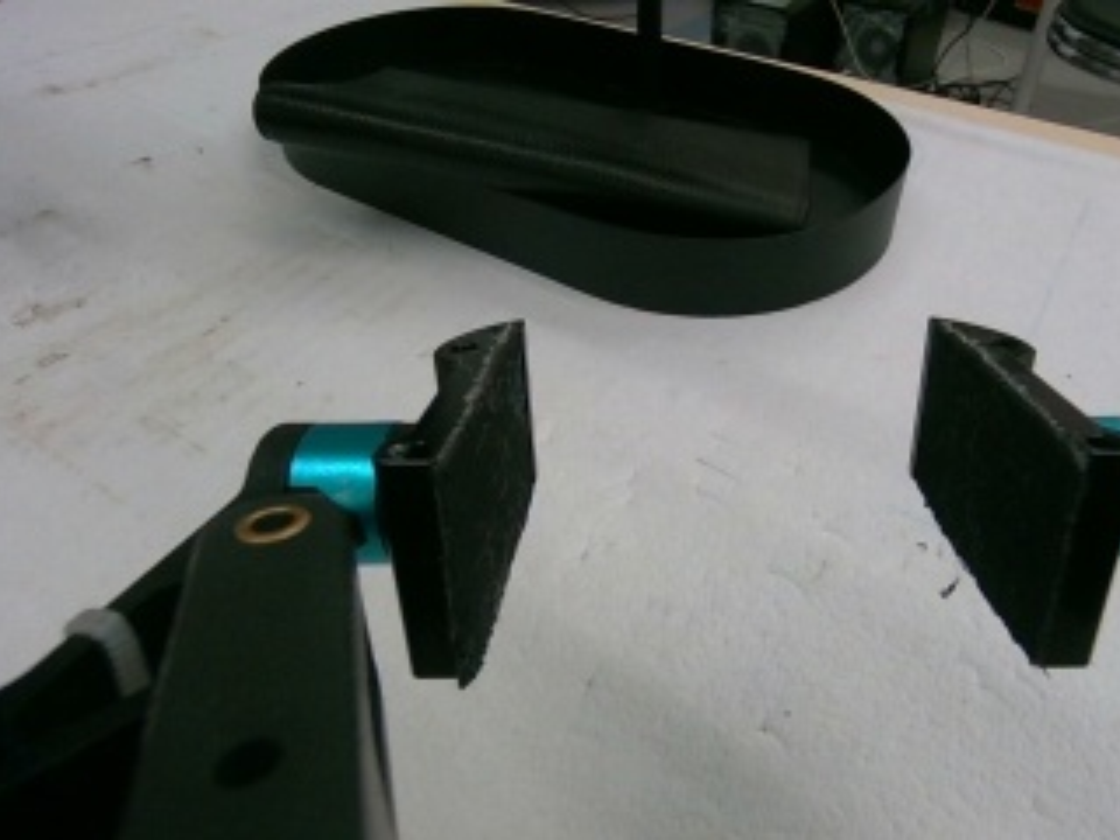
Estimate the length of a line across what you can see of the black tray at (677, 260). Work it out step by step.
True size: about 22.1 cm
Edge pixels: (259, 85), (890, 227)
Size in pixels = sqrt((890 - 259)^2 + (227 - 85)^2) = 647 px
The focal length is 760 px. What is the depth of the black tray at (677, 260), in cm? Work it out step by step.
Distance = focal length * true size / size in pixels = 760 * 22.1 / 647 = 26.0 cm
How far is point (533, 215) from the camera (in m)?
0.254
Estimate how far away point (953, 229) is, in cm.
29.9
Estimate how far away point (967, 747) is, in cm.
15.1
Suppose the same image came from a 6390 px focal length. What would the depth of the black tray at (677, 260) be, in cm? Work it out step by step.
Distance = focal length * true size / size in pixels = 6390 * 22.1 / 647 = 218.3 cm
